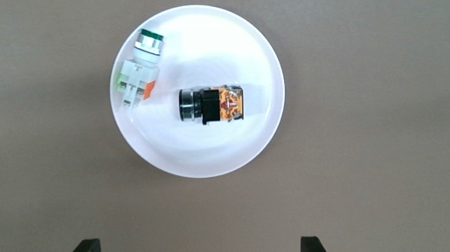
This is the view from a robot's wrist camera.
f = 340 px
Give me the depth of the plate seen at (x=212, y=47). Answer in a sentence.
In this image, the depth of the plate seen at (x=212, y=47) is roughly 36.2 cm.

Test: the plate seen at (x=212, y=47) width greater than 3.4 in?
Yes.

